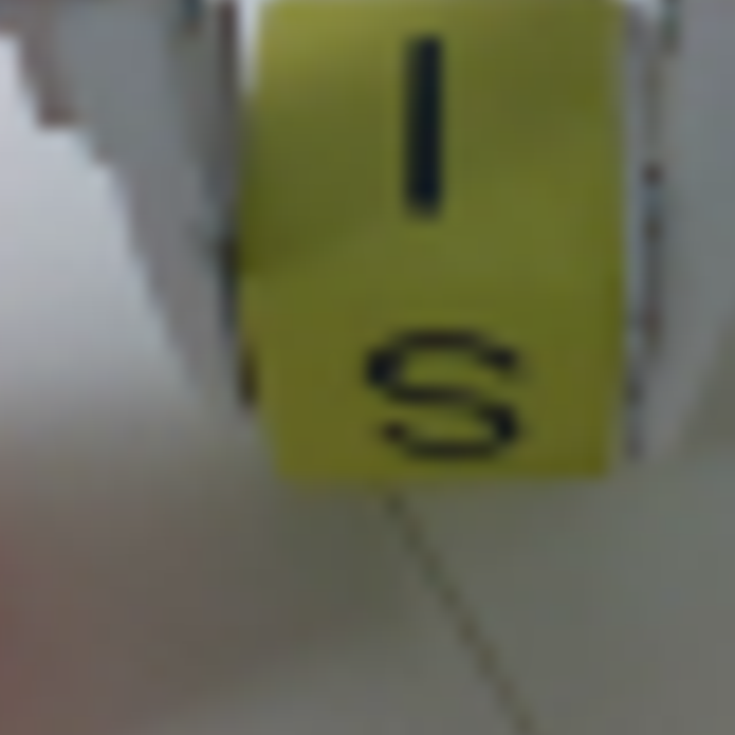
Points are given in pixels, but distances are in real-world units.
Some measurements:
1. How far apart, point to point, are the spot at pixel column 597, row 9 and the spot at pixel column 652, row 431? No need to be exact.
around 5 cm
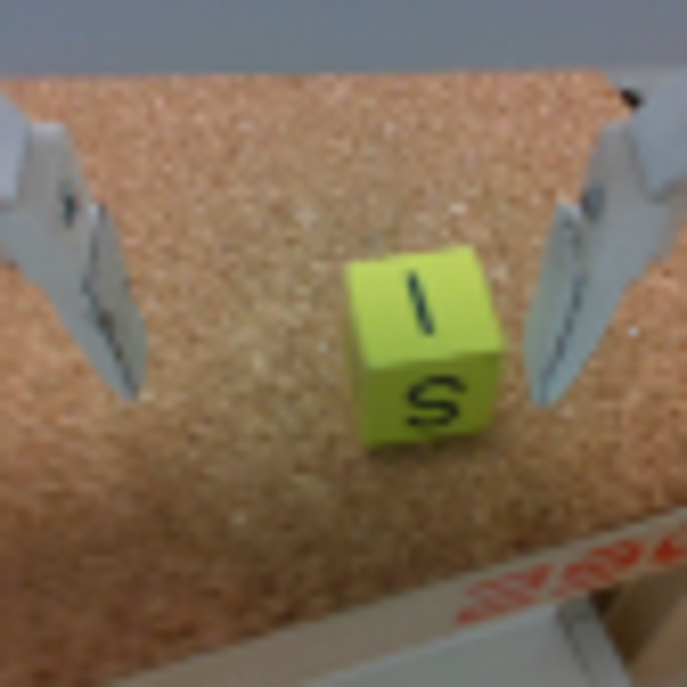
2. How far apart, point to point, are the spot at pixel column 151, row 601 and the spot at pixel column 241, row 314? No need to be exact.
around 9 cm
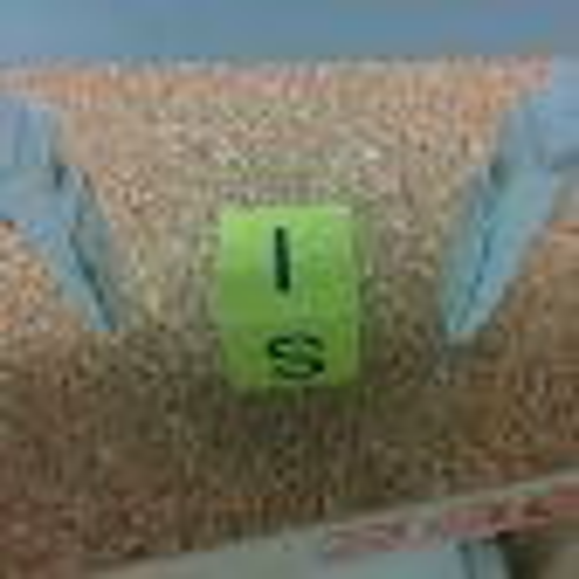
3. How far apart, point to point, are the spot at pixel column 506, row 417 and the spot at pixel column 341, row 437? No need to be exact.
around 4 cm
